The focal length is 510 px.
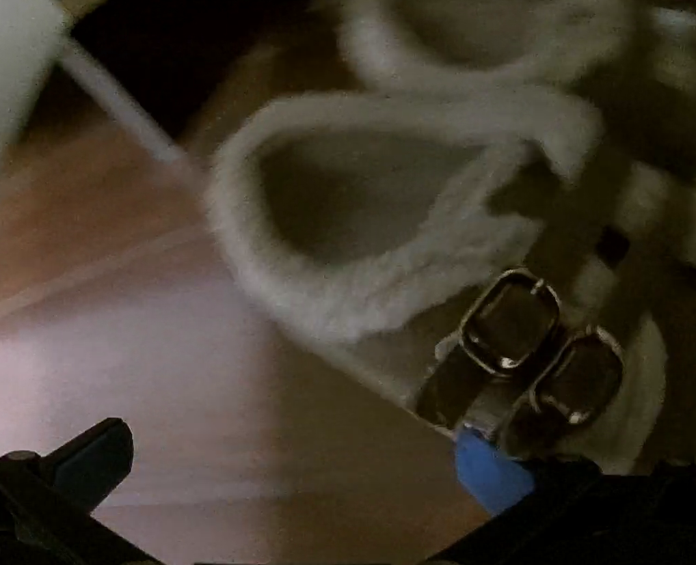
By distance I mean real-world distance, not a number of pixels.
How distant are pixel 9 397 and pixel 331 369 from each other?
10.55 inches

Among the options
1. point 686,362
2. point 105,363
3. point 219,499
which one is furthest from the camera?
point 105,363

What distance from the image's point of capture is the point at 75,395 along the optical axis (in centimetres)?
29.2

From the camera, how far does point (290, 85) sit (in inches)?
13.46

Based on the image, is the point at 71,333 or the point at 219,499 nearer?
the point at 219,499

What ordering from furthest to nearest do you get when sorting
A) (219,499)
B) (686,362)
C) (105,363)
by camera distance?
1. (105,363)
2. (219,499)
3. (686,362)

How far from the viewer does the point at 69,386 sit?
0.979ft

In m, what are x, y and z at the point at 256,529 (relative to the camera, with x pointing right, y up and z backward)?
(-0.040, -0.113, -0.211)

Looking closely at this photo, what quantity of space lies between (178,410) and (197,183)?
158 mm

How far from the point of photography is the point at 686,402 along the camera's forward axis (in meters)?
0.17

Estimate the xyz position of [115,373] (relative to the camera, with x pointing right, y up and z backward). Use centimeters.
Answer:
(-14.2, -5.5, -28.7)

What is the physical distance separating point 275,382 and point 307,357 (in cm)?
2.0

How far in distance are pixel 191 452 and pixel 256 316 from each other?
3.10 inches

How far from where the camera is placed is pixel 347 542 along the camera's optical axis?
195mm

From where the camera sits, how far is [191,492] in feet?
0.76

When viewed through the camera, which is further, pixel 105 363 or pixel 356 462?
pixel 105 363

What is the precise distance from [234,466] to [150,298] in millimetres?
128

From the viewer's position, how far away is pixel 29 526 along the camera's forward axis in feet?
0.22

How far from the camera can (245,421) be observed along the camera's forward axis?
23.8 cm

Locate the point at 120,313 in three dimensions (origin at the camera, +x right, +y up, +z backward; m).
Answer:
(-0.147, -0.019, -0.308)

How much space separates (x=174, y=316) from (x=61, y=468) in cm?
20.5

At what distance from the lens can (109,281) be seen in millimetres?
327
